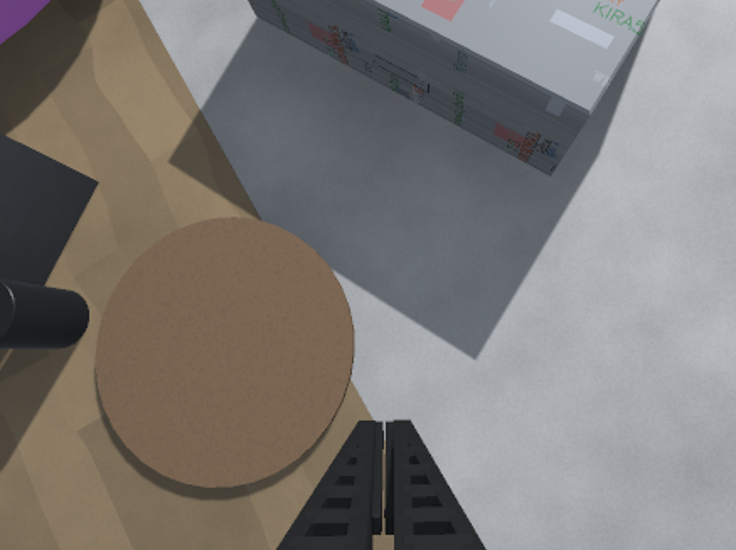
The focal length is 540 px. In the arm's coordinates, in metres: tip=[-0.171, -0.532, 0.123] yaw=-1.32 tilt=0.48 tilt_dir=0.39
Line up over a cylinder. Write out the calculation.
Cylinder: pixel (17, 315)
Going straight down, the gripper lands at: (397, 409)
Gap right in the image: about -0.110 m
Gap up in the image: about 0.032 m
Image right, in the arm's axes = (cos(yaw), sin(yaw)) = (cos(-1.32), sin(-1.32)) = (0.248, -0.969)
Image up, in the arm's axes = (-sin(yaw), cos(yaw)) = (0.969, 0.248)
Move = gap right * image right + gap up * image up = -0.110 * (0.248, -0.969) + 0.032 * (0.969, 0.248) = (0.004, 0.115) m
New position = tip + move = (-0.171, -0.532) + (0.004, 0.115) = (-0.167, -0.417) m
Length of the move = sqrt(0.004^2 + 0.115^2) = 0.115 m
Already lined up (within 0.02 m)? 0.115 >= 0.02, so no
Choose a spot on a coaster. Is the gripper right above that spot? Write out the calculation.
Coaster: pixel (224, 352)
Going straight down, the gripper lands at: (397, 409)
Gap right in the image: about -0.058 m
Gap up in the image: about 0.020 m
Image right, in the arm's axes = (cos(yaw), sin(yaw)) = (cos(-1.32), sin(-1.32)) = (0.248, -0.969)
Image up, in the arm's axes = (-sin(yaw), cos(yaw)) = (0.969, 0.248)
Move = gap right * image right + gap up * image up = -0.058 * (0.248, -0.969) + 0.020 * (0.969, 0.248) = (0.005, 0.061) m
New position = tip + move = (-0.171, -0.532) + (0.005, 0.061) = (-0.166, -0.471) m
Length of the move = sqrt(0.005^2 + 0.061^2) = 0.061 m
Lined up (within 0.02 m)? 0.061 >= 0.02, so no
